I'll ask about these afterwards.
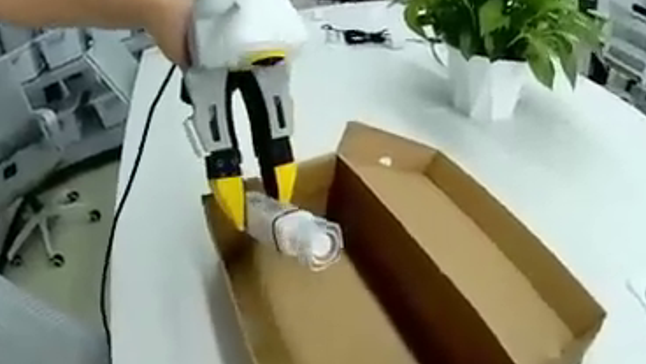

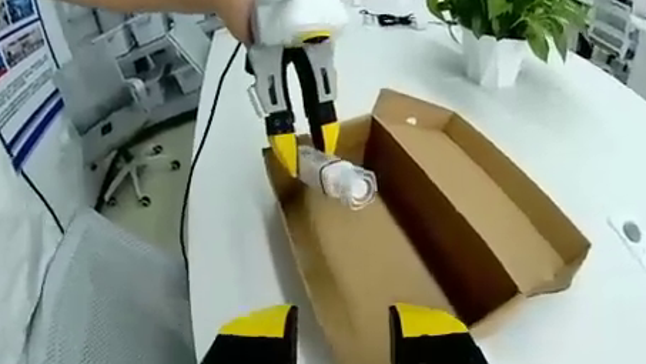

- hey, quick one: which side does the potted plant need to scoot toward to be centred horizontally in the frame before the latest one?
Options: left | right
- left
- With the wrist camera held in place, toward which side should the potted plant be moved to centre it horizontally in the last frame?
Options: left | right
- left
